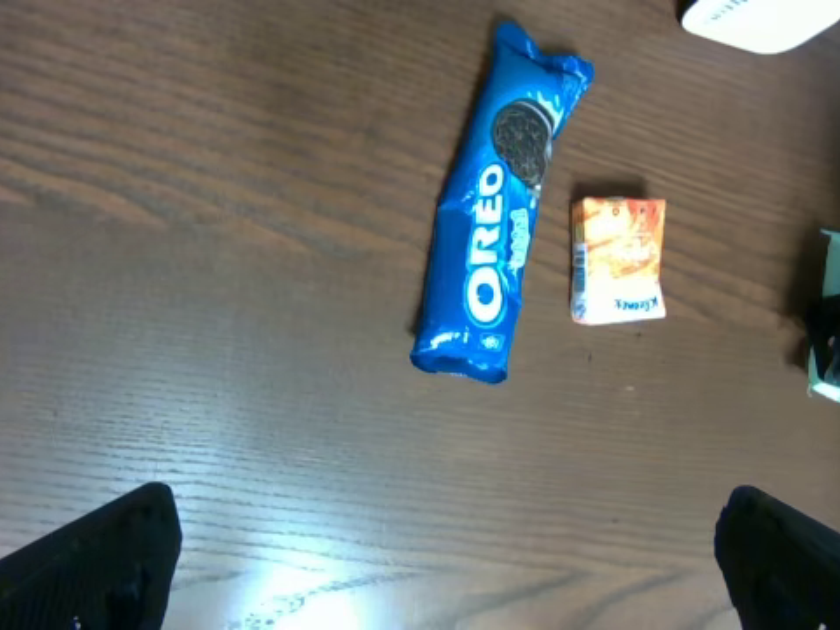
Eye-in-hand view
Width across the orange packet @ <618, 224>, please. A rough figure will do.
Roughly 51 mm.

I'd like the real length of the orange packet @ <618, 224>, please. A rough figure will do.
Roughly 72 mm.

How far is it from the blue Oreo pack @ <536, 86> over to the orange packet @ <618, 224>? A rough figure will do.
Roughly 91 mm.

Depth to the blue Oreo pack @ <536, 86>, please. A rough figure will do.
Roughly 309 mm.

